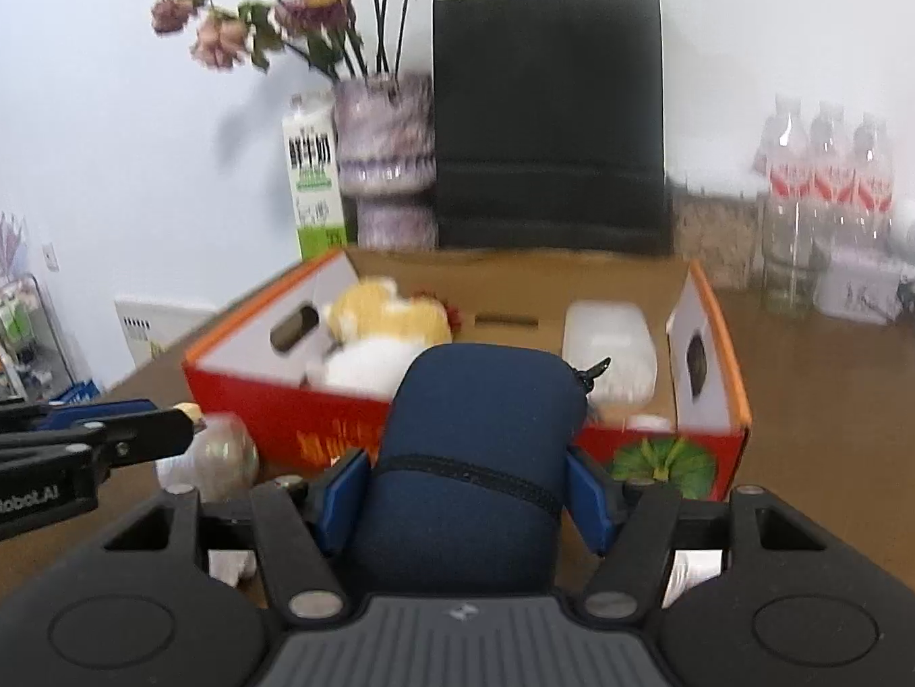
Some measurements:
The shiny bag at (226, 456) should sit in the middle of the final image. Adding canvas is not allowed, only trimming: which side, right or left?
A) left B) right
B
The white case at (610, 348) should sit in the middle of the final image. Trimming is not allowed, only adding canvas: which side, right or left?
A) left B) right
B
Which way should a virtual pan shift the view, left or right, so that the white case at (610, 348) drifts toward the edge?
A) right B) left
B
